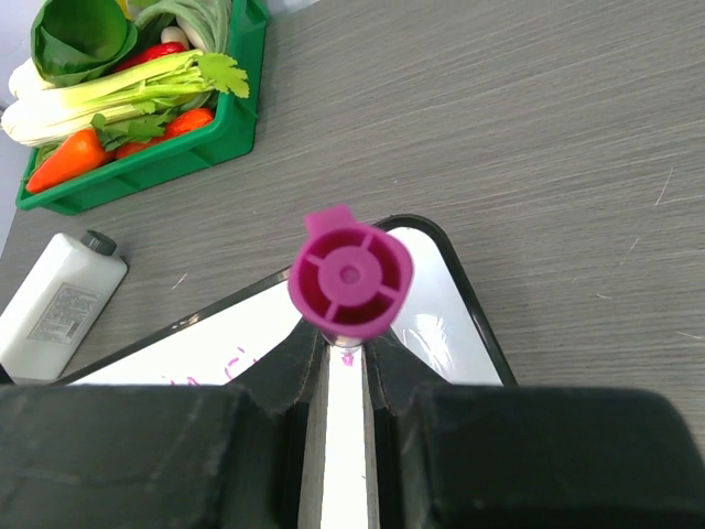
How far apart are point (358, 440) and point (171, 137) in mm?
383

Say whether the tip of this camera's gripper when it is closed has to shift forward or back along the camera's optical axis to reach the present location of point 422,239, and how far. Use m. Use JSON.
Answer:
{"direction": "forward", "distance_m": 0.038}

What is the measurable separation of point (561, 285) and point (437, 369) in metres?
0.134

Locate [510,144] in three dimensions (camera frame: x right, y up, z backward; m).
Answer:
(0.120, 0.091, -0.330)

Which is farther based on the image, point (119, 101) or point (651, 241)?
point (119, 101)

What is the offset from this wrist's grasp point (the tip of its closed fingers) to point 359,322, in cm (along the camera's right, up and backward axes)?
(0.4, 0.9, 8.6)

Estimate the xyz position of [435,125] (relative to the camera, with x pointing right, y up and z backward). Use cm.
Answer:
(7.0, 11.9, -36.8)

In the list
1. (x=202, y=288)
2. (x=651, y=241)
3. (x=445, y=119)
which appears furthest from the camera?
(x=202, y=288)

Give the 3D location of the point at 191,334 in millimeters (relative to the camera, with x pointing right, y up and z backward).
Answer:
(-89, -38, -233)

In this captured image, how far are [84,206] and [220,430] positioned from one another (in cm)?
65.2

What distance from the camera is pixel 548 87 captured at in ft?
1.083

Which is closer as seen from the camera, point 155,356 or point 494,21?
point 155,356

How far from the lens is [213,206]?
47.1 cm

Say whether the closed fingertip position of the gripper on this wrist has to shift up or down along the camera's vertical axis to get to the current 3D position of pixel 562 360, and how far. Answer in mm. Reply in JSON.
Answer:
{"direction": "down", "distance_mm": 43}

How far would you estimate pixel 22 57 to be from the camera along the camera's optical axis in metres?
0.639

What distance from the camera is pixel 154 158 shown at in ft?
1.479

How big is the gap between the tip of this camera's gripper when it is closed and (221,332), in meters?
0.104

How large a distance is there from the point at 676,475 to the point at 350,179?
0.374 m

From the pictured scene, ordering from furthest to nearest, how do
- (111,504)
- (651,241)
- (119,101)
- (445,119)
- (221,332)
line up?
1. (119,101)
2. (445,119)
3. (651,241)
4. (221,332)
5. (111,504)

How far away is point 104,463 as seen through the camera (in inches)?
1.21

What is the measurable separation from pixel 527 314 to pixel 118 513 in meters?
0.291

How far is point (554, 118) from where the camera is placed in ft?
1.049

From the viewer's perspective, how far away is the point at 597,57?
0.319 metres

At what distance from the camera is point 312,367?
91 millimetres

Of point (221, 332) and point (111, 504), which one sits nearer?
point (111, 504)

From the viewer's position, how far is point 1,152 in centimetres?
73.8

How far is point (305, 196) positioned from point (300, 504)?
356mm
